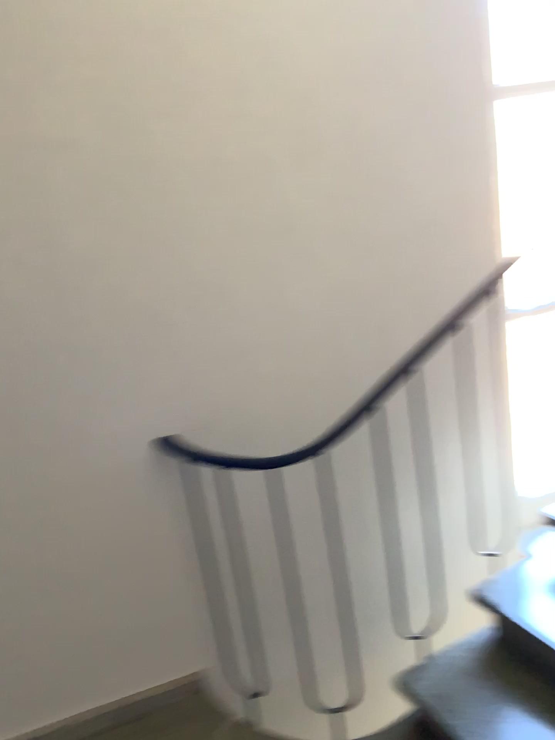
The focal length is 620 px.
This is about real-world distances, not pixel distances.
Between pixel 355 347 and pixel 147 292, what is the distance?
27.9 inches

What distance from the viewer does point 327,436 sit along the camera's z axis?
2.05 meters

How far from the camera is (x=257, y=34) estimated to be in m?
1.75

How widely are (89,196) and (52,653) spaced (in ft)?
4.58

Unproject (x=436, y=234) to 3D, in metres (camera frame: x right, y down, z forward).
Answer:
(0.54, -0.43, 2.08)

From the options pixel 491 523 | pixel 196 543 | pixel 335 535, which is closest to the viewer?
pixel 196 543

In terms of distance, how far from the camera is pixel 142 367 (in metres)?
1.84

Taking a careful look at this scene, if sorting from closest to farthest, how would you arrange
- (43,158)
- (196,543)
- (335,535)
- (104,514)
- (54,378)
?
(43,158), (54,378), (104,514), (196,543), (335,535)

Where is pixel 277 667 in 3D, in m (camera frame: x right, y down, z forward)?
(0.00, 1.11, 2.23)

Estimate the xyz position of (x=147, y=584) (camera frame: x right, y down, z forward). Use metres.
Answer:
(-0.41, 0.71, 1.99)

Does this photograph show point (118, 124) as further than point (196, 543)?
No

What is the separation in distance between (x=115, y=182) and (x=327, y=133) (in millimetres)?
650

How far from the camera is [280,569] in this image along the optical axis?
214 cm

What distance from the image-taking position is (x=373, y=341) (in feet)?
6.82

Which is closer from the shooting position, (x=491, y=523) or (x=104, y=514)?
(x=104, y=514)

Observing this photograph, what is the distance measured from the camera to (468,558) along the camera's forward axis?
2391mm

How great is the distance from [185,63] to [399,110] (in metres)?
0.68

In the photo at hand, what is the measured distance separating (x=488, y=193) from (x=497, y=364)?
0.61m

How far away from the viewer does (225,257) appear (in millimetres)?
1852

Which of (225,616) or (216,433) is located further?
(225,616)

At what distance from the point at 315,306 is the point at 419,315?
39cm

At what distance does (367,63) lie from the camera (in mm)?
1866

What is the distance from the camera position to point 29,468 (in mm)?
1789
